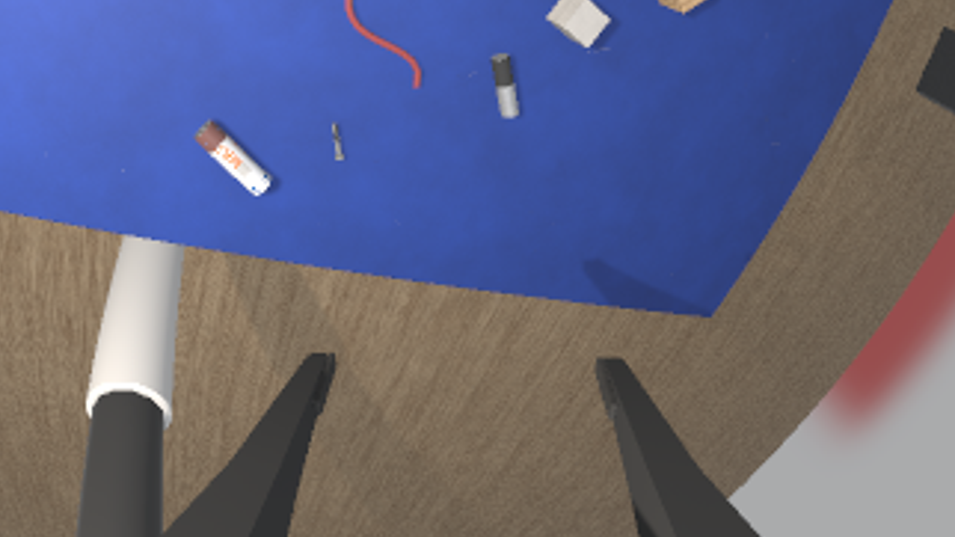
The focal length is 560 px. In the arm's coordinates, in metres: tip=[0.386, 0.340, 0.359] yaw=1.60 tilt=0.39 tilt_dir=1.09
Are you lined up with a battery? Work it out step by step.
Battery: at (232, 158)
Going straight down, the gripper lands at: (340, 86)
Gap right in the picture ≈ -0.085 m
Gap up in the picture ≈ -0.034 m
Picture right, in the arm's axes = (cos(yaw), sin(yaw)) = (cos(1.60), sin(1.60)) = (-0.029, 1.000)
Picture up, in the arm's axes = (-sin(yaw), cos(yaw)) = (-1.000, -0.029)
Move = gap right · picture right + gap up · picture up = -0.085 · (-0.029, 1.000) + (-0.034) · (-1.000, -0.029) = (0.036, -0.084) m
Target = tip + move = (0.386, 0.340) + (0.036, -0.084) = (0.422, 0.256) m
Length of the move = √(0.036² + (-0.084)²) = 0.091 m
Lined up (within 0.02 m)? 0.091 ≥ 0.02, so no
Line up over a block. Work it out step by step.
Block: at (576, 19)
Going straight down, the gripper lands at: (340, 86)
Gap right in the picture ≈ 0.172 m
Gap up in the picture ≈ 0.045 m
Picture right, in the arm's axes = (cos(yaw), sin(yaw)) = (cos(1.60), sin(1.60)) = (-0.029, 1.000)
Picture up, in the arm's axes = (-sin(yaw), cos(yaw)) = (-1.000, -0.029)
Move = gap right · picture right + gap up · picture up = 0.172 · (-0.029, 1.000) + 0.045 · (-1.000, -0.029) = (-0.050, 0.171) m
Target = tip + move = (0.386, 0.340) + (-0.050, 0.171) = (0.336, 0.511) m
Length of the move = √((-0.050)² + 0.171²) = 0.178 m
Lined up already (within 0.02 m)? 0.178 ≥ 0.02, so no
